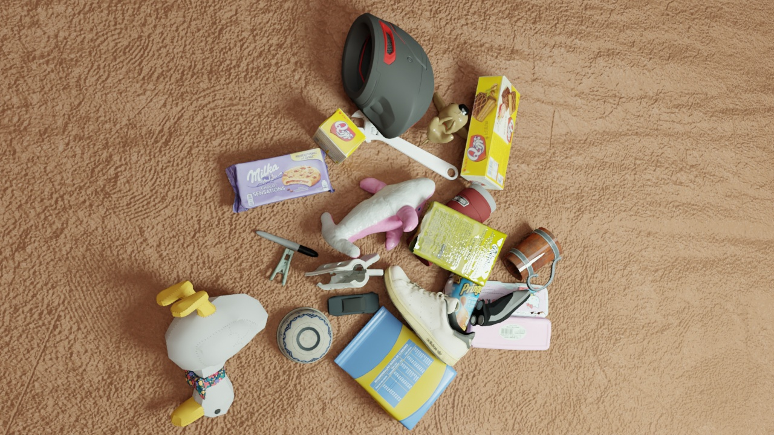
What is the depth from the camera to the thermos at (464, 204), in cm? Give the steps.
Edges: (416, 257), (492, 197)
Real size across the line of sight ≈ 21.2 cm
Apparent size = √((492 − 416)² + (257 − 197)²) = 97 px
Focal length ≈ 550 px
Distance = focal length × real size ÷ apparent size = 550 × 21.2 ÷ 97 = 120.2 cm
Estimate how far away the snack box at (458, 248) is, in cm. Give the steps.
Edges: (419, 224), (496, 260)
Real size across the line of sight ≈ 17.6 cm
Apparent size = √((496 − 419)² + (260 − 224)²) = 85 px
Distance = focal length × real size ÷ apparent size = 550 × 17.6 ÷ 85 = 113.9 cm
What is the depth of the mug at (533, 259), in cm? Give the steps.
Edges: (515, 277), (557, 242)
Real size across the line of sight ≈ 12.5 cm
Apparent size = √((557 − 515)² + (277 − 242)²) = 55 px
Distance = focal length × real size ÷ apparent size = 550 × 12.5 ÷ 55 = 125.0 cm
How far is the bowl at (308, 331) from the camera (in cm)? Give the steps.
Edges: (276, 335), (332, 335)
Real size across the line of sight ≈ 11.4 cm
Apparent size = 332 − 276 = 56 px
Distance = focal length × real size ÷ apparent size = 550 × 11.4 ÷ 56 = 112.0 cm
